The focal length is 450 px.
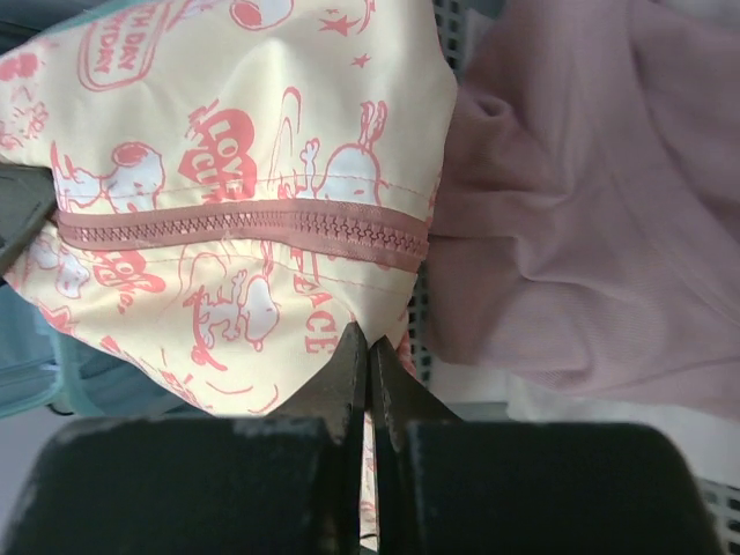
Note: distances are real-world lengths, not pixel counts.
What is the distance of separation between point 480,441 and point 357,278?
0.108 m

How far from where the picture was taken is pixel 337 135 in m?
0.139

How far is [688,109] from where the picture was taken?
7.83 inches

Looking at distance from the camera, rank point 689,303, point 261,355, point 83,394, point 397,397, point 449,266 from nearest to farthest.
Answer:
point 397,397 → point 261,355 → point 689,303 → point 449,266 → point 83,394

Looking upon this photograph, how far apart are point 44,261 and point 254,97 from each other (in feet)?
0.478

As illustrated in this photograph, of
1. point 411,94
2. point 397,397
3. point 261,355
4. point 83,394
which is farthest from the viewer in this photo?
point 83,394

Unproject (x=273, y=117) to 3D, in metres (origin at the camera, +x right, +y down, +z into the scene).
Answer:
(-0.034, -0.056, 0.154)

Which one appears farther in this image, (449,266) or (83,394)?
(83,394)

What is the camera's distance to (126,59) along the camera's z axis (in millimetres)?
176

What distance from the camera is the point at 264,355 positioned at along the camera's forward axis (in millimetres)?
167

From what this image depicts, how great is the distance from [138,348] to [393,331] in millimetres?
121

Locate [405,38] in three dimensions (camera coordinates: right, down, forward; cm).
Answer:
(0.9, -7.4, 13.7)

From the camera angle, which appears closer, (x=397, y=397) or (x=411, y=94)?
(x=397, y=397)

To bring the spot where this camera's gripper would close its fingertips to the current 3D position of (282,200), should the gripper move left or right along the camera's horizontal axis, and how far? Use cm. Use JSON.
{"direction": "left", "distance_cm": 2.9}

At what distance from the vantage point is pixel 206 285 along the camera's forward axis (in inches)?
7.25

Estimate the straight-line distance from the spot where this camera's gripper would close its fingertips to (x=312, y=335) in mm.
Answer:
21

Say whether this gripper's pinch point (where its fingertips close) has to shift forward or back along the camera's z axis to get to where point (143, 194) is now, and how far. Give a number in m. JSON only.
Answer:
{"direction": "forward", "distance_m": 0.034}

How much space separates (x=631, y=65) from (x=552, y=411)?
0.607 feet

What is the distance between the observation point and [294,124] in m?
0.144

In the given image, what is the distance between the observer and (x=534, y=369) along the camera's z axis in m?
0.246

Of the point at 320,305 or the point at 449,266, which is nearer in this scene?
the point at 320,305

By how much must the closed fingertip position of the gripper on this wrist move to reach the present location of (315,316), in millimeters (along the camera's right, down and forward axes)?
(-19, -8, 7)

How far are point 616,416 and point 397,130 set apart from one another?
208mm

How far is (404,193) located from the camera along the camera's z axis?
0.141 m

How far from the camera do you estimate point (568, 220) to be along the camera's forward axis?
9.31 inches

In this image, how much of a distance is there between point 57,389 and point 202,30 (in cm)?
51.1

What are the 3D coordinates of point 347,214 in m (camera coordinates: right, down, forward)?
(-0.008, -0.021, 0.140)
